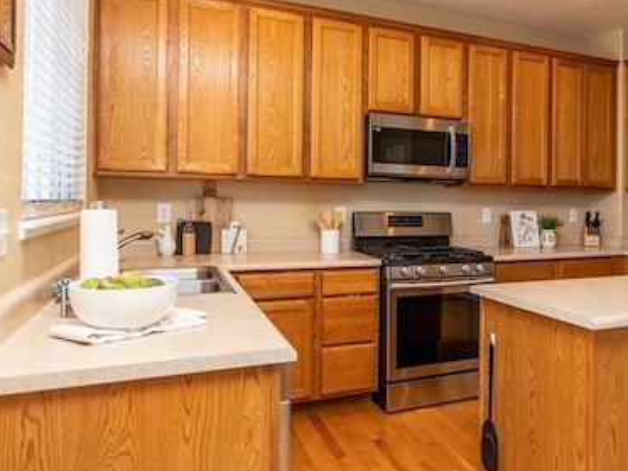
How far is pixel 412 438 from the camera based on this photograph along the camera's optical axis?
2.77 m

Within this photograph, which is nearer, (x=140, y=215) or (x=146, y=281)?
(x=146, y=281)

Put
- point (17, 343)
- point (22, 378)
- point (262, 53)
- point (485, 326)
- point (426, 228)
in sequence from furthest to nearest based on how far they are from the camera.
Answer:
1. point (426, 228)
2. point (262, 53)
3. point (485, 326)
4. point (17, 343)
5. point (22, 378)

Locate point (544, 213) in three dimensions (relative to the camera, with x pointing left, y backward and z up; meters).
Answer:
(-1.89, -4.22, 0.18)

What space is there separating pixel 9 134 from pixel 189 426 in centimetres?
83

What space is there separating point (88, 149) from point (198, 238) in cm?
80

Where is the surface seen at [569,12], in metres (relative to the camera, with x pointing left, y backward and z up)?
(-1.87, -3.70, 1.63)

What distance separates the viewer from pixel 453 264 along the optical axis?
3.23 m

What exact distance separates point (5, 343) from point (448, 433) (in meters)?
2.20

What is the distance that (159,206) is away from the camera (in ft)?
11.2

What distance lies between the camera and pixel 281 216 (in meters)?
3.61

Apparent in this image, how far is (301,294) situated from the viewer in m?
3.05

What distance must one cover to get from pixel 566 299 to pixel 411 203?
7.23 ft

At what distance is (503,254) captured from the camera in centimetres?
361

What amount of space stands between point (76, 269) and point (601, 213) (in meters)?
3.83

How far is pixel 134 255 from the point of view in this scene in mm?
3304

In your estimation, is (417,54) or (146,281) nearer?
(146,281)

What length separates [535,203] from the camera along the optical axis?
4191 mm

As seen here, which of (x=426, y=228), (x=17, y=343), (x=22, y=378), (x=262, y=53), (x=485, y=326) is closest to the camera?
(x=22, y=378)

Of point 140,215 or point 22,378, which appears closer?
point 22,378

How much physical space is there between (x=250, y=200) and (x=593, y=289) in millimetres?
2234

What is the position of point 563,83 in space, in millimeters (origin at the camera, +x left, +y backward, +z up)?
(-1856, -3796, 1134)

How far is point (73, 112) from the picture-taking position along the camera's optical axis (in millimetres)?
2405
